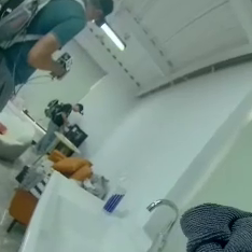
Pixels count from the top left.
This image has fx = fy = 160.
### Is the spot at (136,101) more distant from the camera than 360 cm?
yes

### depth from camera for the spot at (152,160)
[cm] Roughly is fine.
143 cm

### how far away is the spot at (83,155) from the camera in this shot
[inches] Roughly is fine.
190 in

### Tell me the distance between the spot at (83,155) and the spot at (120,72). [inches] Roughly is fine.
105 in

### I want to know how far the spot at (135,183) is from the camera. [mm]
1353 mm

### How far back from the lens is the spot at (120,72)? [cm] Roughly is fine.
557 cm

